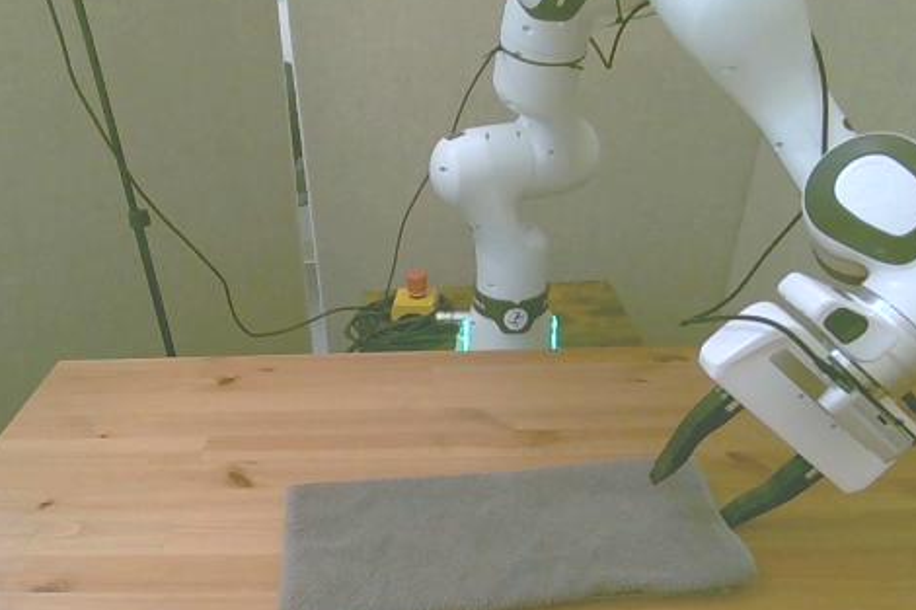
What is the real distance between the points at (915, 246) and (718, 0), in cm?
26.4
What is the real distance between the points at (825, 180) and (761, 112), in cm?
16.3
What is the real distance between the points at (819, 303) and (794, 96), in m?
0.26
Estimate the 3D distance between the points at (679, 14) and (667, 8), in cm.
1.8
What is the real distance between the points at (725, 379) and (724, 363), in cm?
1.5
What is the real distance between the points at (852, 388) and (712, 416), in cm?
10.3
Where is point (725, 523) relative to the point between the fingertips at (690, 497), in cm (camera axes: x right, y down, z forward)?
3.3, 2.3, 0.5
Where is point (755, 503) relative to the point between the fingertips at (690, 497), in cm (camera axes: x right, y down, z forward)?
5.3, 0.4, -0.9
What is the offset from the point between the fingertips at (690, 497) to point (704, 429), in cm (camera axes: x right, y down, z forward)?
-0.7, -6.2, -4.6
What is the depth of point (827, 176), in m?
0.59
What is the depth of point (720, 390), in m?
0.63
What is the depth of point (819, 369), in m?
0.60
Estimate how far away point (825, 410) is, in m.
0.62
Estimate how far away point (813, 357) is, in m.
0.59
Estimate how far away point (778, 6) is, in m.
0.64
